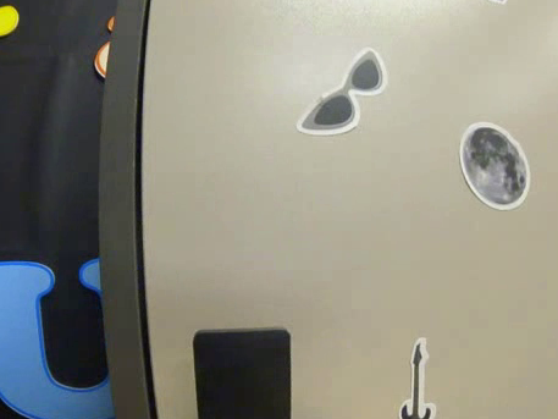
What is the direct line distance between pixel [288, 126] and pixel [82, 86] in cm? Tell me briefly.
59.7 cm or so.
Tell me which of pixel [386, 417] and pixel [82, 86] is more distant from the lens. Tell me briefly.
Pixel [82, 86], I'd say.
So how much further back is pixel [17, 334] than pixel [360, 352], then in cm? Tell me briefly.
32.1 cm more distance.
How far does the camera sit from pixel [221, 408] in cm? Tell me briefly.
Around 12.8 cm.
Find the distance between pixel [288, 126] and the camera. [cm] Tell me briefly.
Maybe 15.8 cm.
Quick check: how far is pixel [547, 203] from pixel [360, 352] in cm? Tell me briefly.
It's about 13.4 cm.
